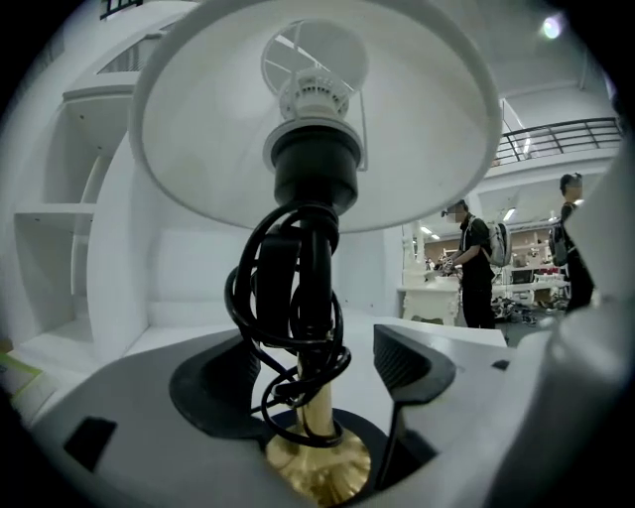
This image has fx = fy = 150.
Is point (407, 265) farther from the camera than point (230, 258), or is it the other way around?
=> point (407, 265)
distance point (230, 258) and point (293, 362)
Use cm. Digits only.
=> 34.9
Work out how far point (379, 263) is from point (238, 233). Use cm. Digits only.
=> 50.4
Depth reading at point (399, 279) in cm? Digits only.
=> 119.9
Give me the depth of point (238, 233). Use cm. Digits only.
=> 45.0
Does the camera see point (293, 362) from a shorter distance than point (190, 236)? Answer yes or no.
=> Yes
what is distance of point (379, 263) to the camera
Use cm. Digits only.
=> 53.4
